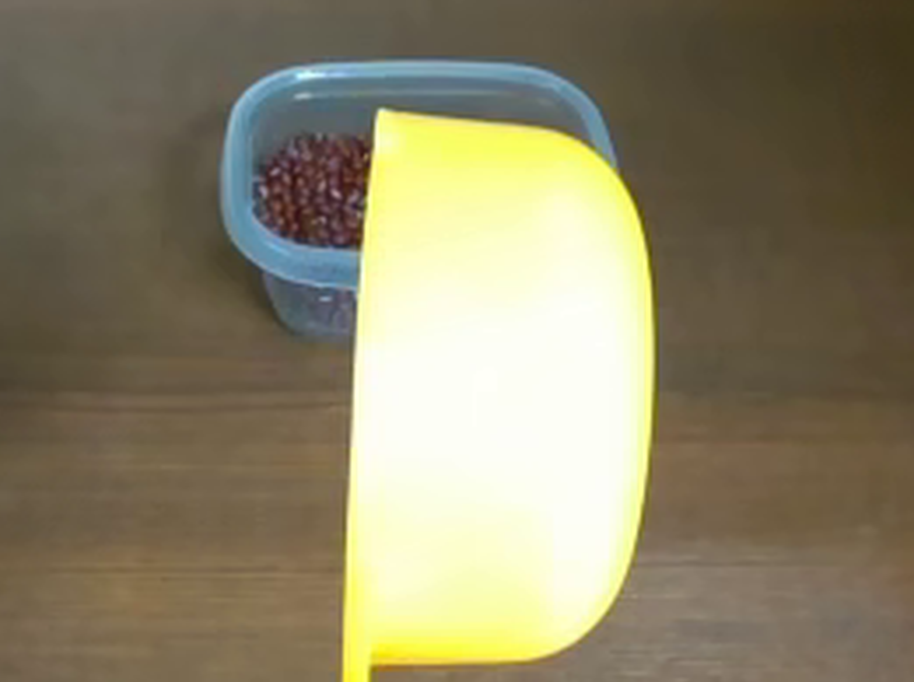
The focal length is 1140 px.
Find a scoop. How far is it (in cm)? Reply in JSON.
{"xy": [506, 344], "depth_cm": 10.3}
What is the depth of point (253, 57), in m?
0.613
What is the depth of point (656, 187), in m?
0.570
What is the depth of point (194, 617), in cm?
42.0
